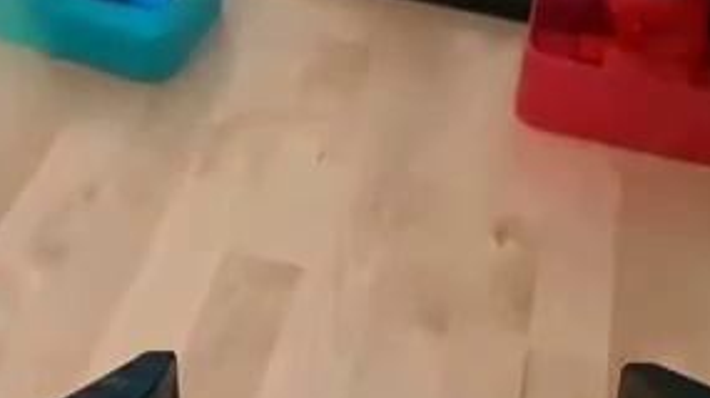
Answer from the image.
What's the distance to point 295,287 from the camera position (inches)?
19.3 inches
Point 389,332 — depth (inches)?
18.7 inches
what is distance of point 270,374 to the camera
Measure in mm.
450 millimetres
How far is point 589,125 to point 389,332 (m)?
0.222 metres
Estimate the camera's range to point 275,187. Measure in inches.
21.3 inches
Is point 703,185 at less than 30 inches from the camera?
yes
